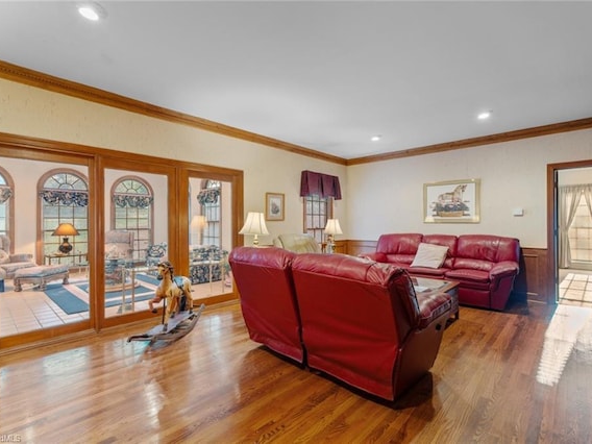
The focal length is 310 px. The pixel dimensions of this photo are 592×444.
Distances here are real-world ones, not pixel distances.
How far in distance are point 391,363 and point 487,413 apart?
27.8 inches

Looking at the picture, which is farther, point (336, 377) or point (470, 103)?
point (470, 103)

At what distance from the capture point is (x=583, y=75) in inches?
113

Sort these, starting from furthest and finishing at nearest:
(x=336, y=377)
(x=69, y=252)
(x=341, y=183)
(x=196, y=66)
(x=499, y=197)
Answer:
(x=341, y=183) > (x=499, y=197) > (x=69, y=252) > (x=196, y=66) > (x=336, y=377)

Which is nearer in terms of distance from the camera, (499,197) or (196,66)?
(196,66)

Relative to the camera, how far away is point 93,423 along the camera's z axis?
6.32 feet

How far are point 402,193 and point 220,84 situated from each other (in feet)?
13.6

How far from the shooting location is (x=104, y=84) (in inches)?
128

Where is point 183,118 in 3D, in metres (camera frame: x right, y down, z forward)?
(-1.47, -1.36, 4.09)

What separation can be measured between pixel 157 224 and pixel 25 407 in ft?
7.30

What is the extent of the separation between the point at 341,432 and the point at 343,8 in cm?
268

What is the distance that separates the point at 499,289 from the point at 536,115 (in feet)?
7.88

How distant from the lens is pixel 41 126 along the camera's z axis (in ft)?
10.2

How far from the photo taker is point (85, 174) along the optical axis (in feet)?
11.2

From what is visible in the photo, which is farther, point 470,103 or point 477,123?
point 477,123

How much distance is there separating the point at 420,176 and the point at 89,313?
5.54 metres

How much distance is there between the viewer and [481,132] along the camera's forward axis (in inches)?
189

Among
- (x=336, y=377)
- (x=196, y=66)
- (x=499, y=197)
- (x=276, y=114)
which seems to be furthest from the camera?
(x=499, y=197)

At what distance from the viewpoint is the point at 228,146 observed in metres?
4.65

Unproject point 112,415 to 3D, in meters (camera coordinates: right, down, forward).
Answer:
(-1.17, 1.24, 2.01)

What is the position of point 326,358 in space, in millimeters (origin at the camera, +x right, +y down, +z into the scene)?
(242, 1050, 2347)

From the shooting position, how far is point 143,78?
3.11m

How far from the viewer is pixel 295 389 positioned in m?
2.27
